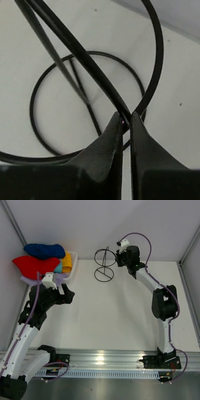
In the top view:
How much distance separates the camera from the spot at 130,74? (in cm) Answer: Around 35 centimetres
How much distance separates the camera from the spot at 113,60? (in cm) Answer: Around 36 centimetres
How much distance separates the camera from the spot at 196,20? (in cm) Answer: Around 34 centimetres
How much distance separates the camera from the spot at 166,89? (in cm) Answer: Around 34 centimetres
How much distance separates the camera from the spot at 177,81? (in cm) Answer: Around 34 centimetres
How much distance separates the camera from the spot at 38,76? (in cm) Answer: Around 36 centimetres
